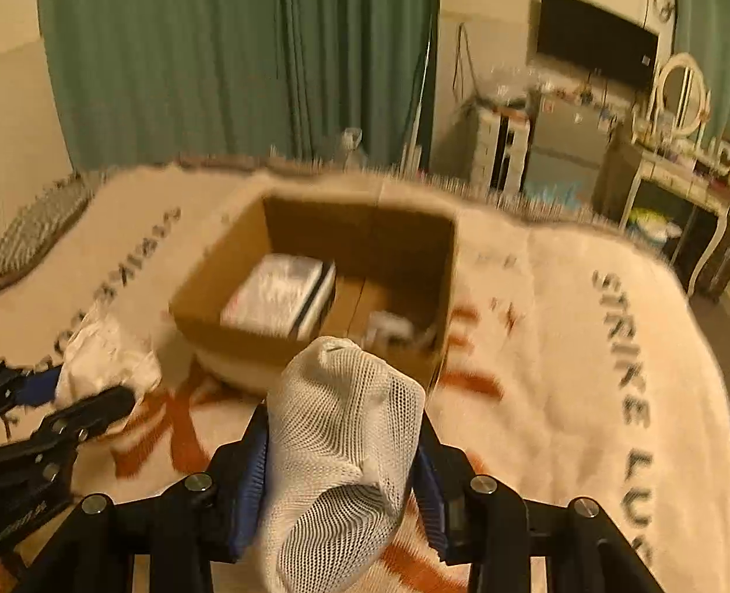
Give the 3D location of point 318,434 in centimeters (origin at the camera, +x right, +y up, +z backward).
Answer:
(-1.3, -3.9, -9.7)

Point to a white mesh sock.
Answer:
[341,455]

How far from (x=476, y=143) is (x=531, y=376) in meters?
1.53

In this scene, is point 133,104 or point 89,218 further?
point 133,104

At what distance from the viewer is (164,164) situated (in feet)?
2.26

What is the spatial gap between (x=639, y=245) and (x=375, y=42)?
189.3 centimetres

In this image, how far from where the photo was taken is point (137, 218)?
566 millimetres

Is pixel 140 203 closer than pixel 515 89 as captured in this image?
Yes

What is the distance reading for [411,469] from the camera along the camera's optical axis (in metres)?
0.09

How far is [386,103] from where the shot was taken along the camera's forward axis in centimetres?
198.9

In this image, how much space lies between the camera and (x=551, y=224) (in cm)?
54.2

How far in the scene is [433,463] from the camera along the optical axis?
0.09 meters

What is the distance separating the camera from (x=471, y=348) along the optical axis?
1.219ft

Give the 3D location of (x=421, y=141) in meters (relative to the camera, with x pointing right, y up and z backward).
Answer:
(0.354, 0.953, -2.049)

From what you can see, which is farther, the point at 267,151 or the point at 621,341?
the point at 267,151

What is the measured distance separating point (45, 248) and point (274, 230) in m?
0.58

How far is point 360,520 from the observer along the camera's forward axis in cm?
8.0

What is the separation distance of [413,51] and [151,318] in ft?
6.82
